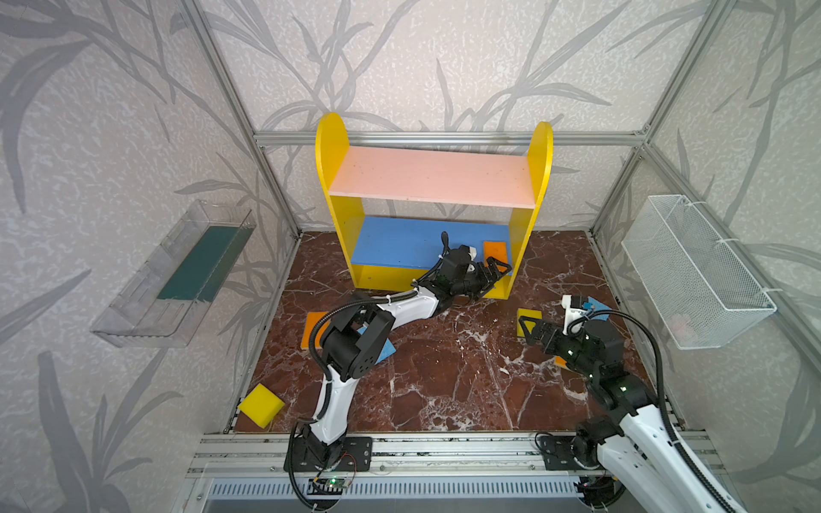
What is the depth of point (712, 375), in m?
0.771
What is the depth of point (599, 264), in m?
1.148
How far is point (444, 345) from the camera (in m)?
0.937
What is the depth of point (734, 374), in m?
0.714
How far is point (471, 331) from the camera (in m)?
0.967
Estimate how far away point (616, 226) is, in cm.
116.6
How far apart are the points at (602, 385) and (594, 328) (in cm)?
10.3
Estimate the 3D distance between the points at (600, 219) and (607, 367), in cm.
79.0
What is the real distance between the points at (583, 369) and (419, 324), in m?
0.487
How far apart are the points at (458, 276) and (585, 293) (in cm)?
54.9
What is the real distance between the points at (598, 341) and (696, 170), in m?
0.585
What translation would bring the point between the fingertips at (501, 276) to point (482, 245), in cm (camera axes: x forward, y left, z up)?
8.7, 4.0, 9.3
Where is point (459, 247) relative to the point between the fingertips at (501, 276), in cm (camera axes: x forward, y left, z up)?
0.7, 12.1, 8.5
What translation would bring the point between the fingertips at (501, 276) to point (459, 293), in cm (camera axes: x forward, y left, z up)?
-10.1, 13.0, -3.5
